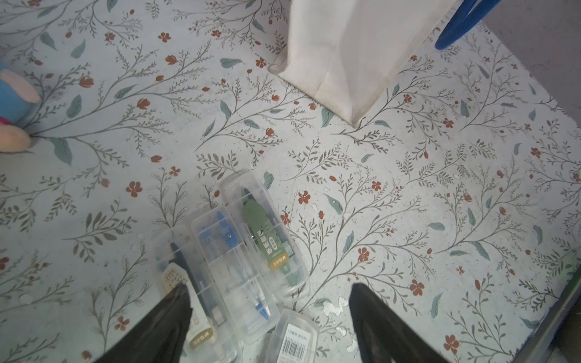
<question>Shift needed to aim at the canvas bag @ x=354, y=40, excluding any forward motion?</question>
<answer>Right: 8.3cm; up: 11.3cm.</answer>
<question>After a 10cm push forward along its pointing axis, is the end effector still shy of the canvas bag? Return a boolean.</question>
<answer>True</answer>
